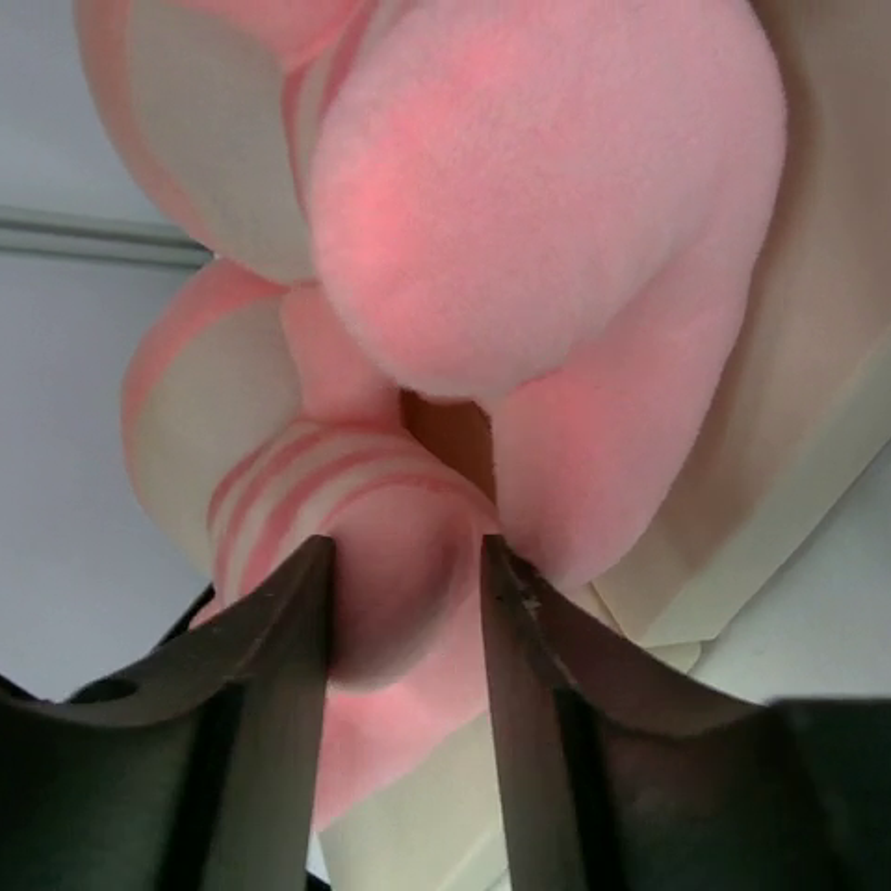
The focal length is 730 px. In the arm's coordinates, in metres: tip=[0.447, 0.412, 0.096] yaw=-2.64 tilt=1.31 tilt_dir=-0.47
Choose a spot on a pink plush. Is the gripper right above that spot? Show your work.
Pink plush: pixel (531, 184)
Where the gripper would land: (408, 550)
Error right in the picture ≈ 0.064 m
Error up in the picture ≈ 0.050 m
Picture right, in the arm's axes = (cos(yaw), sin(yaw)) = (cos(-2.64), sin(-2.64)) = (-0.877, -0.481)
Picture up, in the arm's axes = (-sin(yaw), cos(yaw)) = (0.481, -0.877)
Move = error right * picture right + error up * picture up = 0.064 * (-0.877, -0.481) + 0.050 * (0.481, -0.877) = (-0.032, -0.075) m
Goal = tip + move = (0.447, 0.412) + (-0.032, -0.075) = (0.415, 0.337) m
Distance to move = sqrt((-0.032)^2 + (-0.075)^2) = 0.082 m
Lined up (within 0.02 m)? 0.082 >= 0.02, so no
